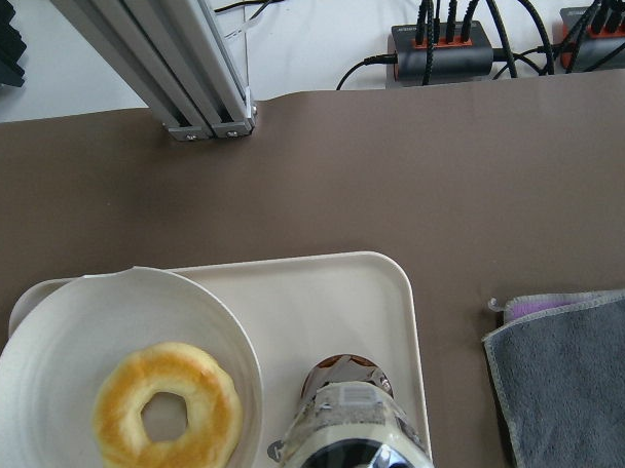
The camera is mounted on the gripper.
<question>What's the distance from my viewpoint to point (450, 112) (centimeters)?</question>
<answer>It's about 39 centimeters away.</answer>
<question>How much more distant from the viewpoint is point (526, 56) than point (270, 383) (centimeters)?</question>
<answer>Around 13 centimeters, I think.</answer>
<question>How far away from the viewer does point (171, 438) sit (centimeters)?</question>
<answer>The camera is 35 centimeters from point (171, 438).</answer>
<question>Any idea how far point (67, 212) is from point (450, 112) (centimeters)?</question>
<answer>Just about 32 centimeters.</answer>
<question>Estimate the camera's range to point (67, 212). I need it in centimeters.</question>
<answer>Depth: 39 centimeters.</answer>
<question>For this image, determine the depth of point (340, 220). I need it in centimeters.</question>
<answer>The camera is 38 centimeters from point (340, 220).</answer>
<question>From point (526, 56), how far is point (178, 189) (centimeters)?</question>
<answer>Just about 37 centimeters.</answer>
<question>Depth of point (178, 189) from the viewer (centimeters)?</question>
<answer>Maybe 39 centimeters.</answer>
